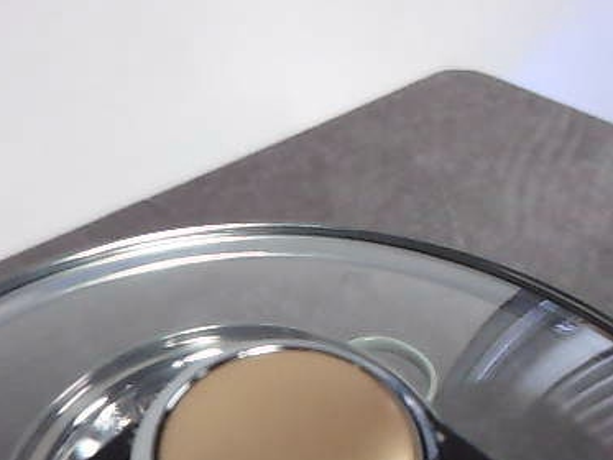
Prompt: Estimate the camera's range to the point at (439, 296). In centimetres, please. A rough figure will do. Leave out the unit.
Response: 18

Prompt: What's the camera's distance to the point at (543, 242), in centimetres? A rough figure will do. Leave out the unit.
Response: 78

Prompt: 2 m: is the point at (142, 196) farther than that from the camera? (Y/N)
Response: N

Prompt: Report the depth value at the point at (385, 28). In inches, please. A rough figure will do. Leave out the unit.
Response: 39

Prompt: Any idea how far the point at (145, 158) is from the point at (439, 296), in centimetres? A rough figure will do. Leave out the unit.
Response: 68

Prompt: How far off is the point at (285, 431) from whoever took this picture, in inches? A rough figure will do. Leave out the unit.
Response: 4

